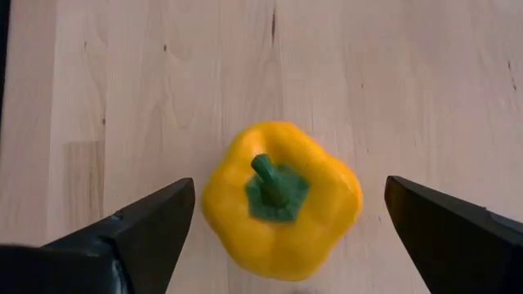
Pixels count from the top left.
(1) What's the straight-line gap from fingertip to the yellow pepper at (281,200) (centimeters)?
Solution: Estimated at 0.5 cm.
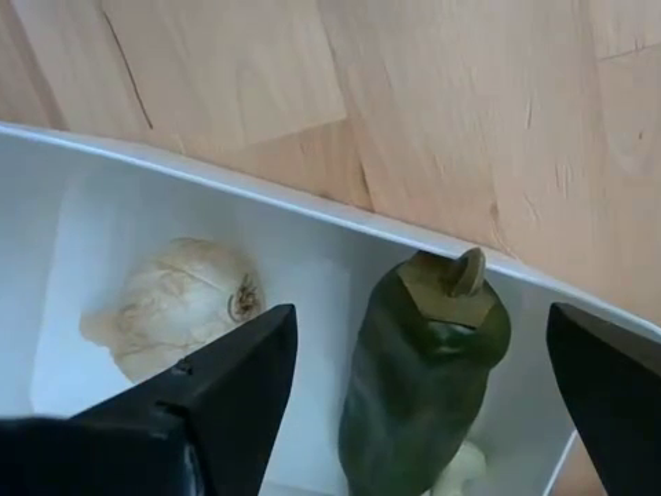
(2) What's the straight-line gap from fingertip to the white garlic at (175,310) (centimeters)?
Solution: Estimated at 7.0 cm.
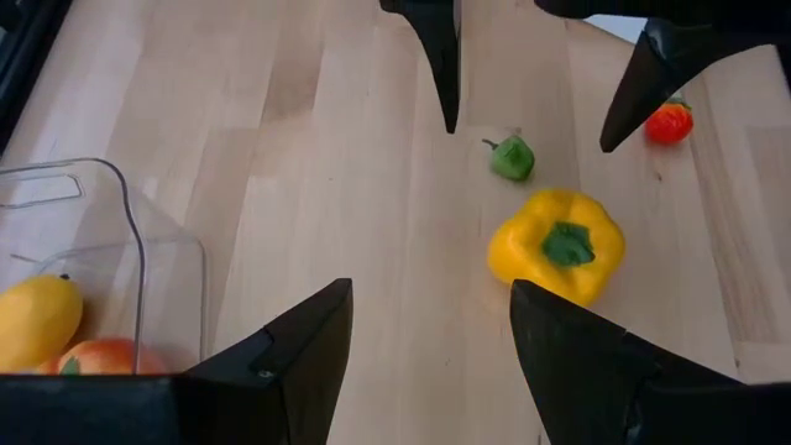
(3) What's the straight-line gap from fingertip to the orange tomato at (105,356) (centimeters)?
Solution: Estimated at 24.7 cm.
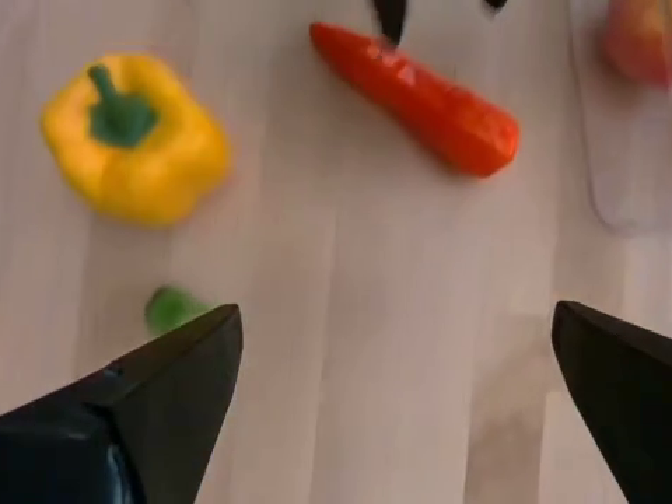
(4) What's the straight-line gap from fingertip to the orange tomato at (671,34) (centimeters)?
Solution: Estimated at 26.0 cm.
